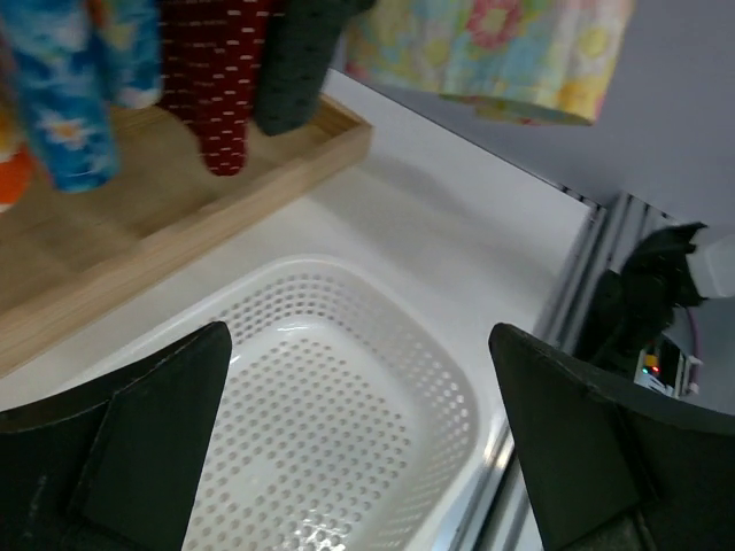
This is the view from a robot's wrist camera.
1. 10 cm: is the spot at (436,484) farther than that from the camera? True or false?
True
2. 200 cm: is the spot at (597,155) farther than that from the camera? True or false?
False
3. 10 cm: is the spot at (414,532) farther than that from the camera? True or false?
True
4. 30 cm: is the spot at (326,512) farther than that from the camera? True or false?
True
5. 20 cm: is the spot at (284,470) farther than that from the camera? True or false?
True
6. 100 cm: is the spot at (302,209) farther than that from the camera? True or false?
False
